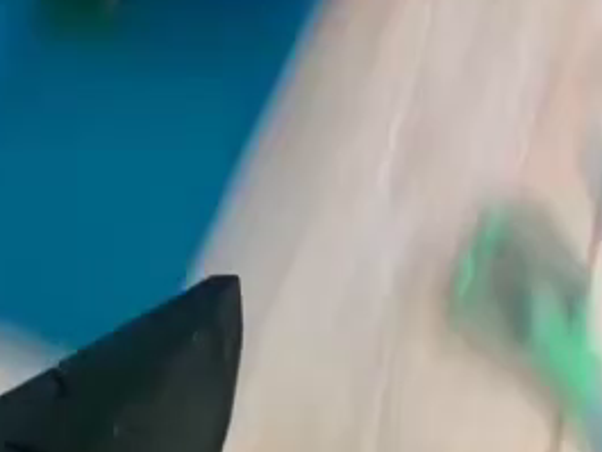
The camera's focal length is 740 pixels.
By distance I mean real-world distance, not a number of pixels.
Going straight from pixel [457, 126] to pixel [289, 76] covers 3.5 inches.
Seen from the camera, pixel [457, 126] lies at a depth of 14.5 inches.
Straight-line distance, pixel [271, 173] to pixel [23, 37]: 4.8 inches.
